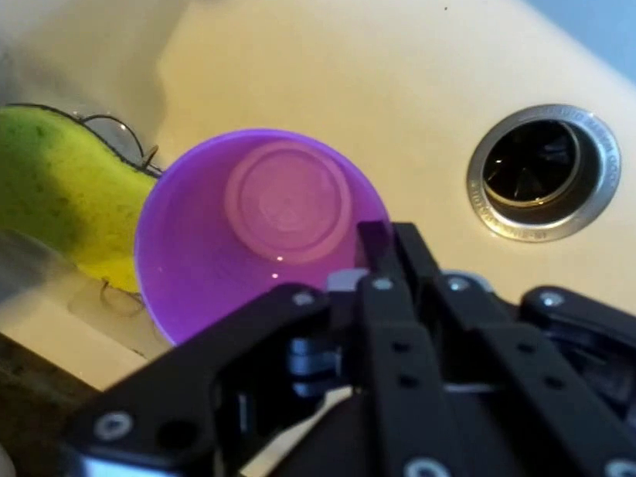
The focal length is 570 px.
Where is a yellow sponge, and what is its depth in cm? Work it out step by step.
Location: (62, 193)
Edge pixels: (46, 244), (94, 134)
Span in the image = √((94 - 46)² + (244 - 134)²) = 120 px
True span ≈ 6.8 cm
Depth = focal length · true span / span in the image = 570 · 6.8 / 120 = 32.3 cm
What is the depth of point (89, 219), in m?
0.30
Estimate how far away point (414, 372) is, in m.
0.09
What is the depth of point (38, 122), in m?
0.29
